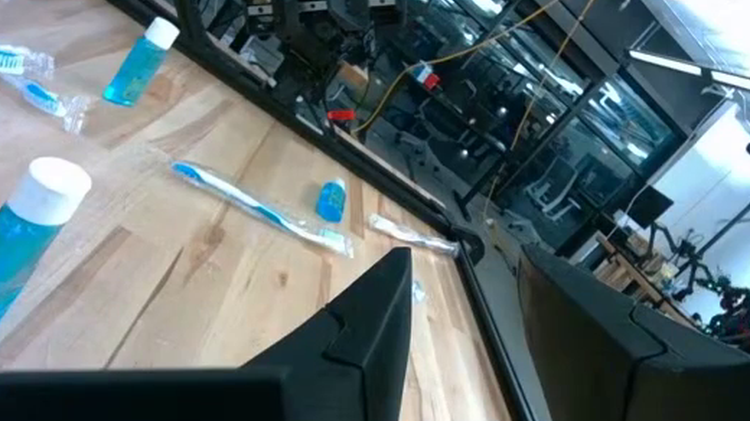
how much further forward from the gripper tips to the toothbrush at (331, 238) -> Around 35.7 cm to go.
can u tell if the toothbrush at (331, 238) is left or right of gripper -> I'm going with left.
How much more forward travel do the fingers need to be level with the white cap at (54, 185)? -> Estimated 8.6 cm.
Give the lateral move that would center the gripper on the white cap at (54, 185). -> Should be 16.6 cm left.
